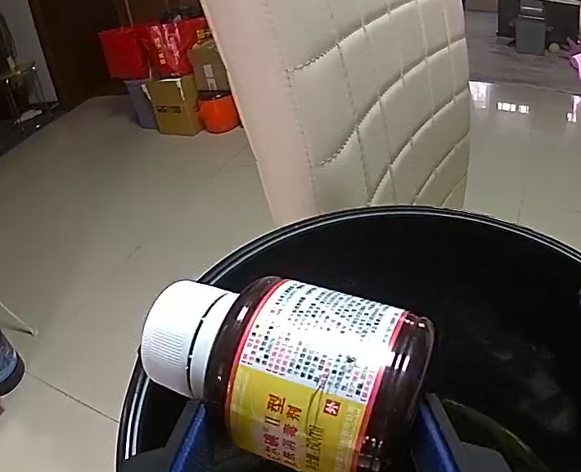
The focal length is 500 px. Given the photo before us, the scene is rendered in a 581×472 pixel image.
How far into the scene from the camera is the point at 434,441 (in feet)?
0.299

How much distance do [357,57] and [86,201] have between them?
77.13 inches

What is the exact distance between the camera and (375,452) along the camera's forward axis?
9.3 cm

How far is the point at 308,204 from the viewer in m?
0.316

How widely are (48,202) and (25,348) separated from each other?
973 mm

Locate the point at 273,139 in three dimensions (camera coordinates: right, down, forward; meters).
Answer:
(-0.010, -0.058, 0.297)

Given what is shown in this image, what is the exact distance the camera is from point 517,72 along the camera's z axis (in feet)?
8.588

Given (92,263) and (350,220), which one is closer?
(350,220)

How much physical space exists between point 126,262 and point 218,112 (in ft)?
3.237

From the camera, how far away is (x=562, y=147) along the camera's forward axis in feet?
6.113

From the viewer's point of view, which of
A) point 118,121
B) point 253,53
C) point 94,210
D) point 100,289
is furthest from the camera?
point 118,121

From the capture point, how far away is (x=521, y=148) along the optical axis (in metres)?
1.897

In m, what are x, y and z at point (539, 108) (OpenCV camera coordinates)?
(1.203, -0.647, 2.190)

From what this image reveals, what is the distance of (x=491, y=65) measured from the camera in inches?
107.51

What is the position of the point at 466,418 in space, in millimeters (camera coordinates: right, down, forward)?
(99, 101, 255)

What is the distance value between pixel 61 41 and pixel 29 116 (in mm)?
609

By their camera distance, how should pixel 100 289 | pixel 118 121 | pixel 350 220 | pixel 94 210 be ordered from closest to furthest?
1. pixel 350 220
2. pixel 100 289
3. pixel 94 210
4. pixel 118 121

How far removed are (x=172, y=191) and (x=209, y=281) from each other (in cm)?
189.7

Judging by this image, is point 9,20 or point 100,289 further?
point 9,20

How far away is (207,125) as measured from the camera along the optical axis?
2.411 m

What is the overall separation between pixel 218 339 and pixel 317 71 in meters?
0.222

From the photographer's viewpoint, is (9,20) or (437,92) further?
(9,20)

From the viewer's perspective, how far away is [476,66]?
2720mm
